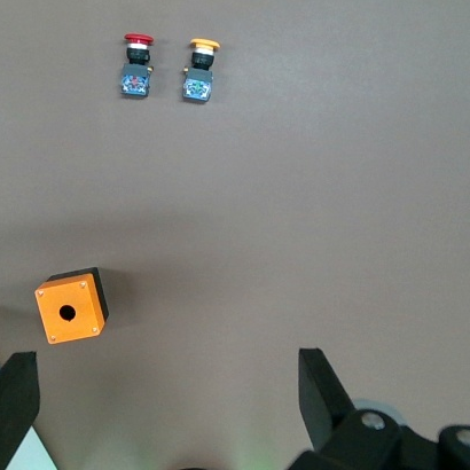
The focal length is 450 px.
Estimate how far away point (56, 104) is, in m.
0.61
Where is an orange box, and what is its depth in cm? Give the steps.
Position in the image: (71, 300)
Edge pixels: (40, 312), (104, 299)
Size in the image = √((104 - 40)² + (312 - 299)²) = 65 px
Physical size ≈ 8.6 cm
Distance = focal length · physical size / size in the image = 450 · 8.6 / 65 = 59.5 cm
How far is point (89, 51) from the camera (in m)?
0.60
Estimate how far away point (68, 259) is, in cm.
64.1
